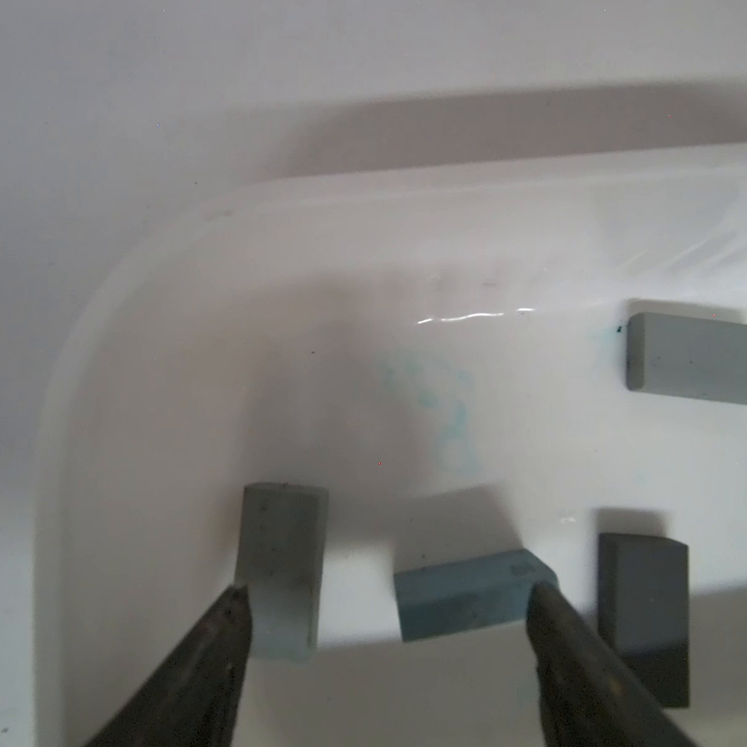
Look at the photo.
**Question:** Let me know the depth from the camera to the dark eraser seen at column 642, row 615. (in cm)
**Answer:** That's 12.5 centimetres.

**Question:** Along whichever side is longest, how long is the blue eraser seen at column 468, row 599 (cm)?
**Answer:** I'd put the blue eraser seen at column 468, row 599 at 4.6 centimetres.

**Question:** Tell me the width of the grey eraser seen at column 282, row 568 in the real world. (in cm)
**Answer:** About 2.4 centimetres, judging by the image.

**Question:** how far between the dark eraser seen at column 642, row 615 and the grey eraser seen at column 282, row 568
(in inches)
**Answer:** I'd say 4.2 inches.

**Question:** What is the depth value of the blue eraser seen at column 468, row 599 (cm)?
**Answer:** The blue eraser seen at column 468, row 599 sits about 11.6 centimetres away.

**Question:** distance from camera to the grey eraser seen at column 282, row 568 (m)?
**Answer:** Estimated at 0.118 metres.

